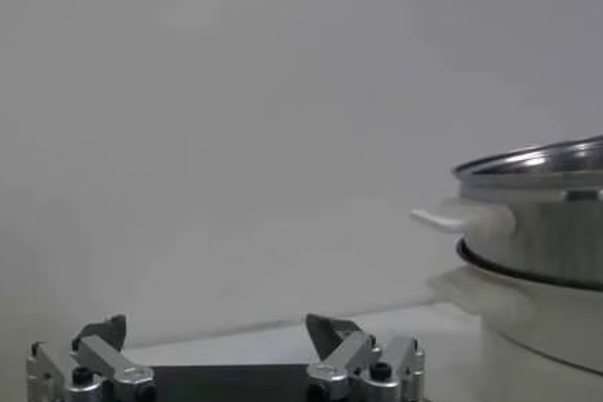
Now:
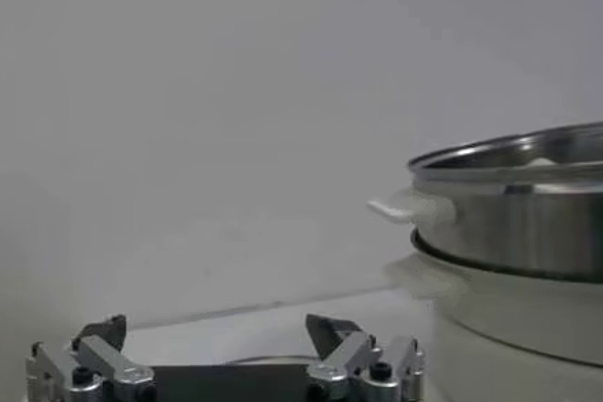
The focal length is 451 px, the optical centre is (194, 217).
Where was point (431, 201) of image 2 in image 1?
[485, 209]
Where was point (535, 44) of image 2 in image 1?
[574, 49]
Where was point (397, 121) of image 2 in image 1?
[428, 129]
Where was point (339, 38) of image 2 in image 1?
[368, 46]
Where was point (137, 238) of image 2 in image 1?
[159, 250]
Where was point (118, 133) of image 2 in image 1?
[141, 143]
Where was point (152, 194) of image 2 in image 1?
[175, 205]
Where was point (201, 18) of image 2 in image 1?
[226, 26]
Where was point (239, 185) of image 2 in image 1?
[265, 196]
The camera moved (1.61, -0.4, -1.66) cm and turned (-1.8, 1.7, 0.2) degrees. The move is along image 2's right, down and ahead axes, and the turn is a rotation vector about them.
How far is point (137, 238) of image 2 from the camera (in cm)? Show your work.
Match in image 1: (159, 250)
Lens distortion: small
With the camera's turn undone = (159, 250) rotated by (1.8, -1.7, -0.2) degrees = (146, 236)
Disparity in x = 146 - 137 = 9 px, too small to triangulate
Depth by eye ≈ 70.8 cm
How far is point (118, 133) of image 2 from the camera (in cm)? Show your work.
Match in image 1: (141, 143)
Lens distortion: small
With the camera's turn undone = (141, 143) rotated by (1.8, -1.7, -0.2) degrees = (127, 128)
Disparity in x = 127 - 118 = 9 px, too small to triangulate
Depth by eye ≈ 68.0 cm
